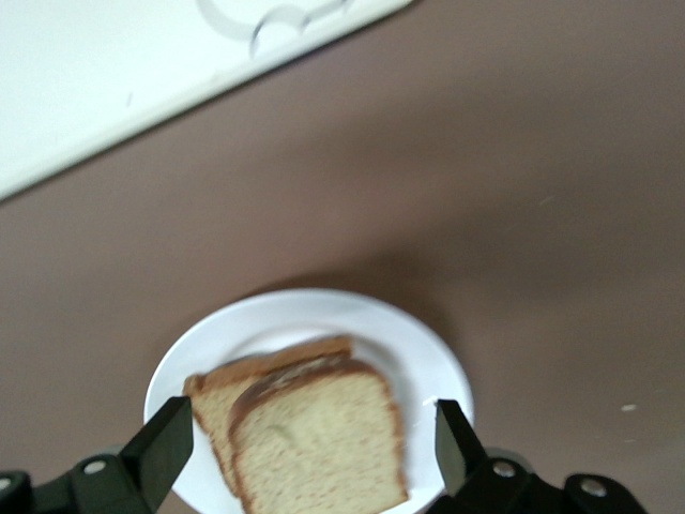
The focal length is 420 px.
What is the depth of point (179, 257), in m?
0.273
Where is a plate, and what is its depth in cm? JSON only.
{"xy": [393, 342], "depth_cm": 27.1}
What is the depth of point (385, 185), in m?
0.261
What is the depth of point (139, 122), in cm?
23.9
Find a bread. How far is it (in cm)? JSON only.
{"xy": [315, 433], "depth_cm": 26.0}
